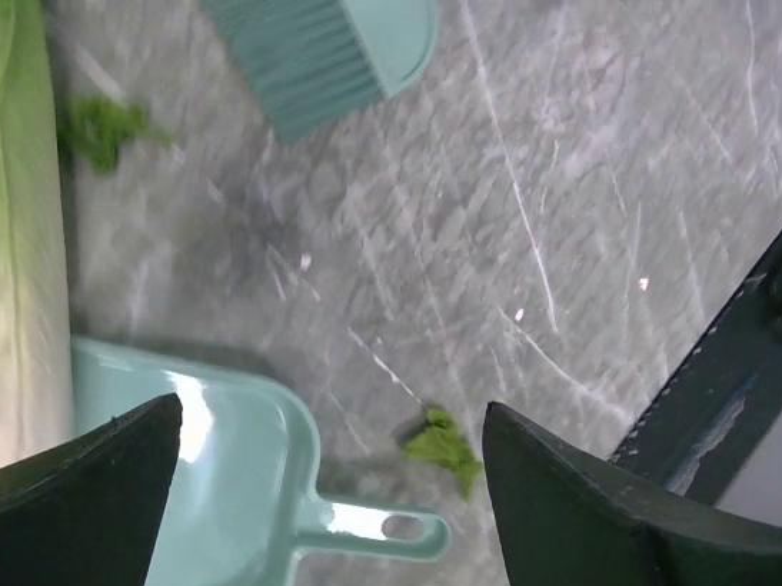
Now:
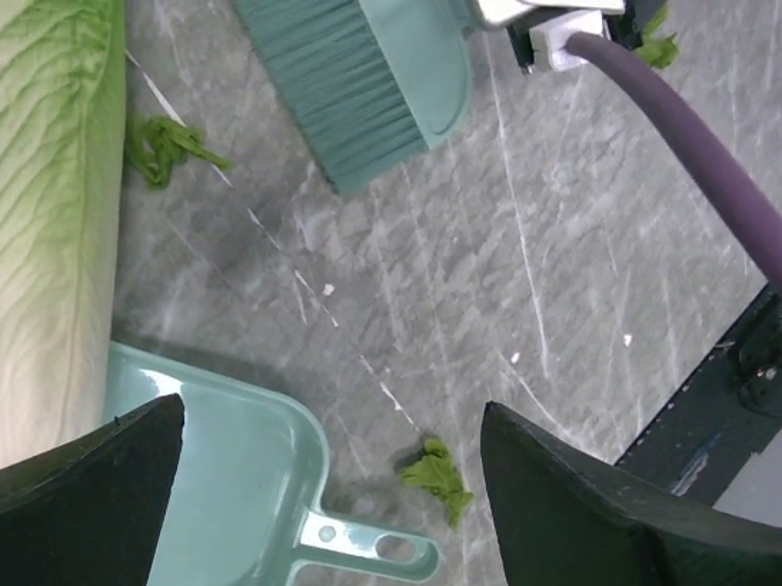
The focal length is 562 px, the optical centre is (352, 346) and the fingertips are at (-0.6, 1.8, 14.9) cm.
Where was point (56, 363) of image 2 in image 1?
[3, 370]
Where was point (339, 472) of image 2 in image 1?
[338, 452]
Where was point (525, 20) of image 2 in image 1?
out of view
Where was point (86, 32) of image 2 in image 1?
out of view
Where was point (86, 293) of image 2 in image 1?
[27, 294]
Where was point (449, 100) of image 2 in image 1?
[416, 40]
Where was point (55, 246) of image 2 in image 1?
out of view
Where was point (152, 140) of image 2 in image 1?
[93, 124]
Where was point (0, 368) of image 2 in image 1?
out of view
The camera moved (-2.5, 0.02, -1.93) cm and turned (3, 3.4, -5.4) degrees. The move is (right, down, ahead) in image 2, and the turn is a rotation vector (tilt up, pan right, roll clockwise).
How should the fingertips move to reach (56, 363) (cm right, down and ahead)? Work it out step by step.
Same point in image 1: (3, 370)
Lens distortion: small
Corrected for the turn = (3, 370) rotated by (-3, -3.4, 5.4) degrees = (-48, 365)
Parallax in x = -48 - 56 = -104 px
Pixels from centre = -48 - 352 = -400 px
Depth = (focal length * move right - pixels from centre * move ahead) / parallax = (562 * (-2.5) - (-400) * (-1.93)) / (-104) = (-1405 - 772) / (-104) = -2177 / (-104) = 20.9 cm
Right of the camera = (x - centre x) * depth / focal length = (56 - 352) * 20.9 / 562 = -11.0 cm
Down from the camera = (y - centre y) * depth / focal length = (363 - 346) * 20.9 / 562 = 0.6 cm
From the fingertips = (right, down, depth) - fingertips = (-11.0, 0.6, 20.9) - (-0.6, 1.8, 14.9) = (-10.4, -1.2, 6.0) cm
Would closing now pinch that exact spot? no
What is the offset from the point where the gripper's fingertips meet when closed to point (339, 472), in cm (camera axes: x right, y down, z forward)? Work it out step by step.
Same point in image 1: (338, 452)
Lens distortion: small
Corrected for the turn = (338, 452) rotated by (-3, -3.4, 5.4) degrees = (293, 480)
Parallax in x = 293 - 339 = -46 px
Pixels from centre = 293 - 352 = -59 px
Depth = (focal length * move right - pixels from centre * move ahead) / parallax = (562 * (-2.5) - (-59) * (-1.93)) / (-46) = (-1405 - 113.87) / (-46) = -1518.87 / (-46) = 33.0 cm
Right of the camera = (x - centre x) * depth / focal length = (339 - 352) * 33.0 / 562 = -0.8 cm
Down from the camera = (y - centre y) * depth / focal length = (472 - 346) * 33.0 / 562 = 7.4 cm
From the fingertips = (right, down, depth) - fingertips = (-0.8, 7.4, 33.0) - (-0.6, 1.8, 14.9) = (-0.2, 5.6, 18.1) cm
Would closing now pinch that exact spot? no
